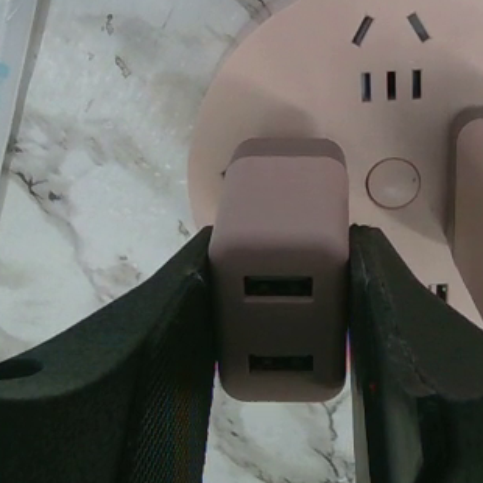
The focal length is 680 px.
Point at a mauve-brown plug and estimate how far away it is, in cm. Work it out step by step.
Position in the image: (278, 250)
Edge pixels: (212, 270), (346, 270)
Size in the image = 346 - 212 = 134 px
Physical size ≈ 2.4 cm
Depth = focal length × physical size / size in the image = 680 × 2.4 / 134 = 12.2 cm
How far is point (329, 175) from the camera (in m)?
0.14
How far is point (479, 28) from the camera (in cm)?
16.2
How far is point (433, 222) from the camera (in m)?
0.18
